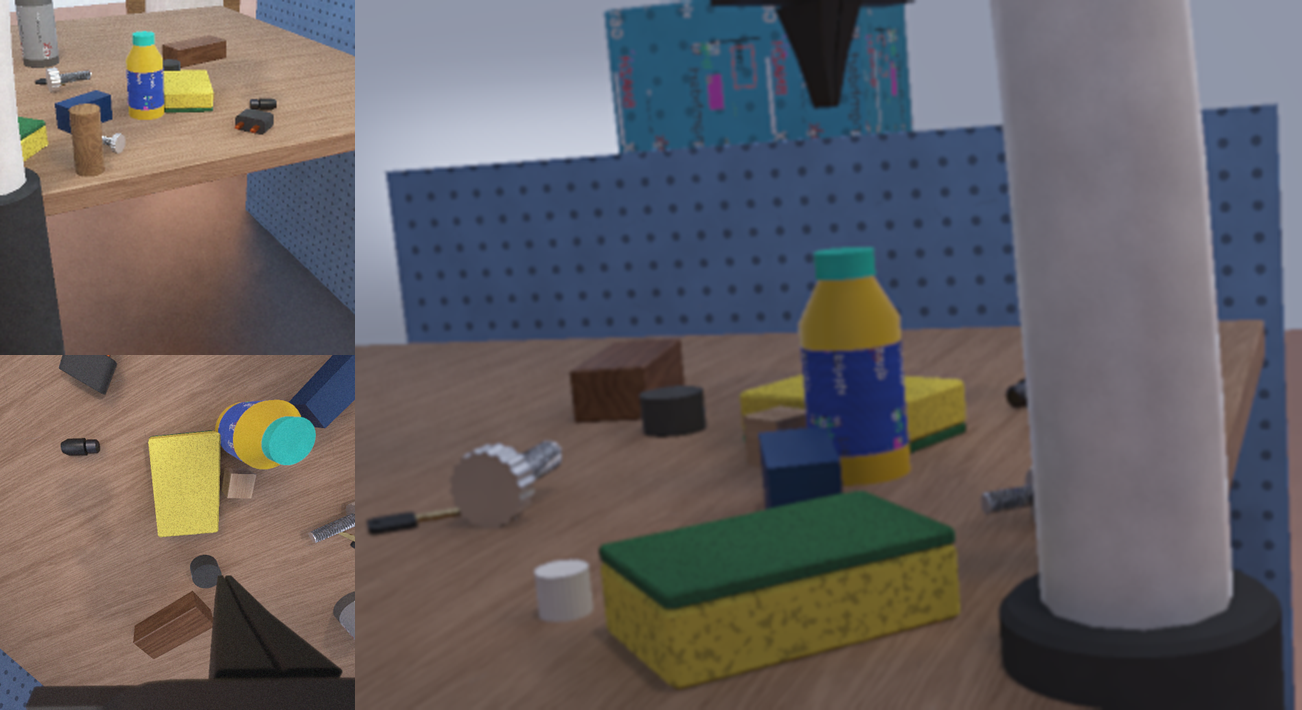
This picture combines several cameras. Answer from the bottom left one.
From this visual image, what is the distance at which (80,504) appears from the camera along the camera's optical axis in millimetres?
289

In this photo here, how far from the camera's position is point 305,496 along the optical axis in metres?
0.311

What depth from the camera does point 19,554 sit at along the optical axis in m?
0.312

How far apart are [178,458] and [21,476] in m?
0.183

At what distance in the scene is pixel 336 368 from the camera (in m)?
0.224

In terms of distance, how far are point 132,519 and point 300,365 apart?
23.7 cm

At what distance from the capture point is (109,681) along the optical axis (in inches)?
17.65

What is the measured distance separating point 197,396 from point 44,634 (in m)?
0.407

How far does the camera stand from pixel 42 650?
0.398m

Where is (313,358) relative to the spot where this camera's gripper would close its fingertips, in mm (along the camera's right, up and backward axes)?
(107, 195, -120)

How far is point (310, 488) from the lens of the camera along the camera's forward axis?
307 mm

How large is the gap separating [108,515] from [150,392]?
0.473 feet

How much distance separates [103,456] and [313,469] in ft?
0.797

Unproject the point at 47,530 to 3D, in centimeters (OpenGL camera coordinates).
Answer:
(-16.7, 0.2, -30.1)

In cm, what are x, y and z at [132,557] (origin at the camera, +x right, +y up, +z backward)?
(-6.3, -3.4, -32.9)

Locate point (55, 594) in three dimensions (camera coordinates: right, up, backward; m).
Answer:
(-0.180, -0.091, -0.347)

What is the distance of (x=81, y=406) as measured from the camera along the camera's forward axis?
24.3 centimetres

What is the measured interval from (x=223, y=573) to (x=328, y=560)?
146 mm

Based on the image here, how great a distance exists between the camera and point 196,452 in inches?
9.64
